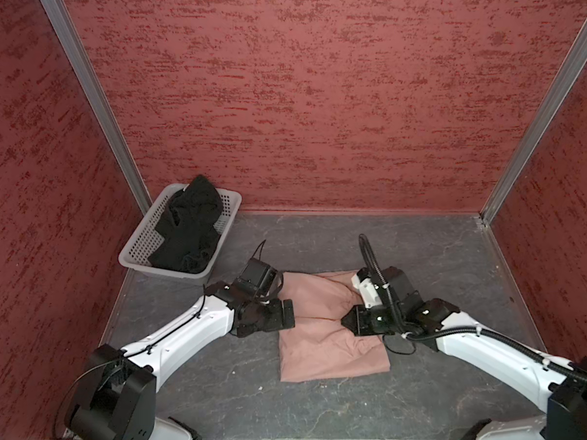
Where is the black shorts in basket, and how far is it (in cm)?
(196, 207), 113.0 cm
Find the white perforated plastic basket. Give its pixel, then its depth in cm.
(230, 200), 116.7 cm
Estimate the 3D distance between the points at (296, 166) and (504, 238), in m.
0.74
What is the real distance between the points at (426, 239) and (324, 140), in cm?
47.0
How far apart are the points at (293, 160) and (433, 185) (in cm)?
47.4
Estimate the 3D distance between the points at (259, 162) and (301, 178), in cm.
14.7
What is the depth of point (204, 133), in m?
1.03
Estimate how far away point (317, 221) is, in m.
1.22
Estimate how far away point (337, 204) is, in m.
1.25
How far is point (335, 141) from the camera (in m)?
1.04
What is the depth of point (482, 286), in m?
1.05
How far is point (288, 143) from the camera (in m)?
1.05
